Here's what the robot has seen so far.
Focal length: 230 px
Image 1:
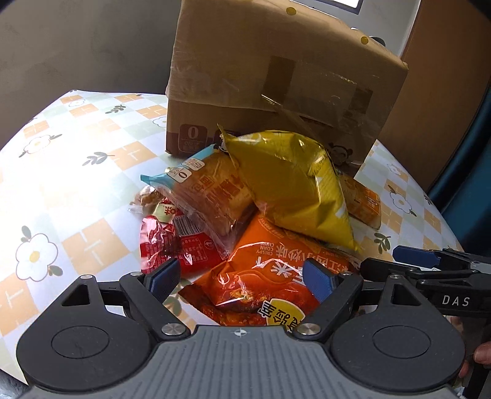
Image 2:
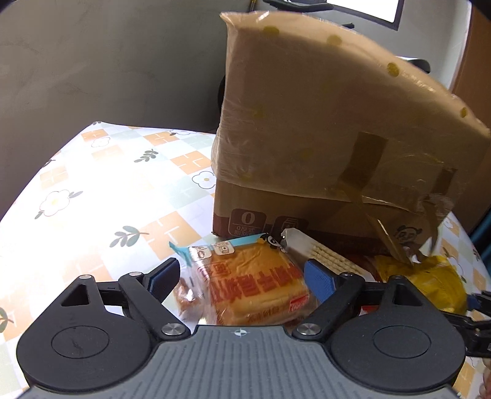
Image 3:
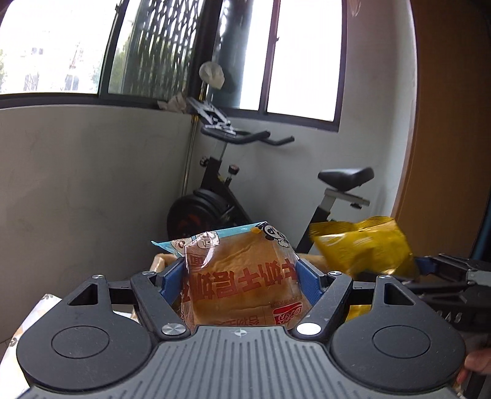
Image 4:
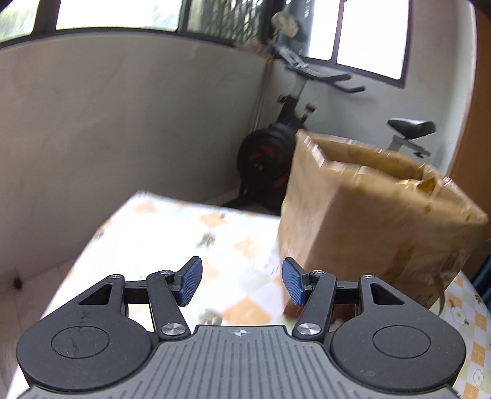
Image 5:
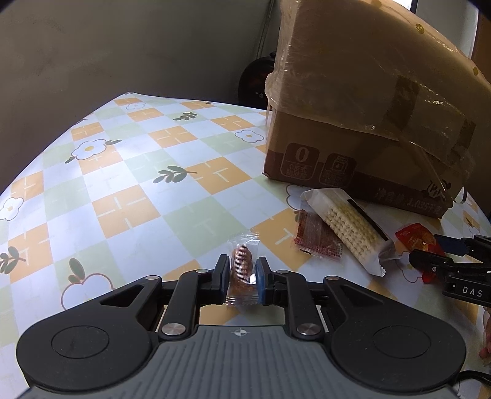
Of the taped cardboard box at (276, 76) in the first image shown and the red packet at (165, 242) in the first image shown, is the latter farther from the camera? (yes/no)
no

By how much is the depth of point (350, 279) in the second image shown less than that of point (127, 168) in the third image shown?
967 mm

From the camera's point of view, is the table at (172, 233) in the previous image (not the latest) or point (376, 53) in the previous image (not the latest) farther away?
point (376, 53) in the previous image (not the latest)

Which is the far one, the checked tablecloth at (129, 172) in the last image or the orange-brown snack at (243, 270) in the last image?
the checked tablecloth

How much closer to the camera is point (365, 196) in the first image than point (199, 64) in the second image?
811 mm

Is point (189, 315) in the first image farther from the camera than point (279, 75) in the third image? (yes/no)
no

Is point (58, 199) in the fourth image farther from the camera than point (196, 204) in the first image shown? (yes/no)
yes

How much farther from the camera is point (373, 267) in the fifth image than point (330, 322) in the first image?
109 mm

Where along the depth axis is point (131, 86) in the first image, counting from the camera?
1017 mm

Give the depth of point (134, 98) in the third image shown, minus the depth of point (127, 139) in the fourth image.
229 mm

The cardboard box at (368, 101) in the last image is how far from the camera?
178 mm

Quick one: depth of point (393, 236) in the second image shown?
222 mm

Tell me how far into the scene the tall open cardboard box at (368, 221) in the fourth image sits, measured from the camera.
197 mm

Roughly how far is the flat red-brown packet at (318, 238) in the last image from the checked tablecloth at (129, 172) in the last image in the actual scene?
212 mm

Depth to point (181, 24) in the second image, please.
841 mm

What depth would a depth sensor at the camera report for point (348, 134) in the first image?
280 mm

